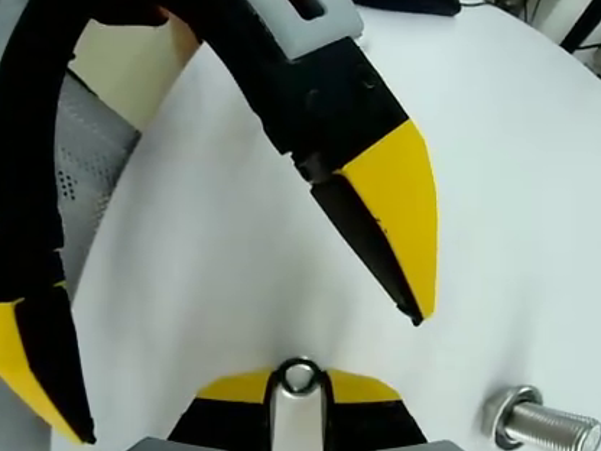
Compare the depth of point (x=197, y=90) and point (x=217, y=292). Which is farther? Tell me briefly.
That's point (x=197, y=90).
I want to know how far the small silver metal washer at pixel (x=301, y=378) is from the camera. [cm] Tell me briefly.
That's 11.9 cm.
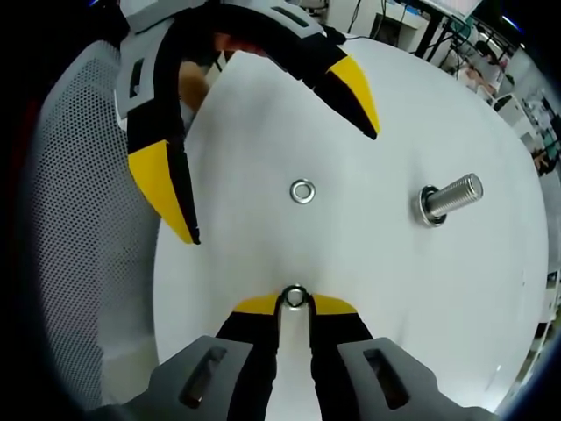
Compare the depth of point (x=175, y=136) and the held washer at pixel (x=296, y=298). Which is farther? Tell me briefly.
That's the held washer at pixel (x=296, y=298).
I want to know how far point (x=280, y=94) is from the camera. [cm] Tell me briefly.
That's 16.8 cm.
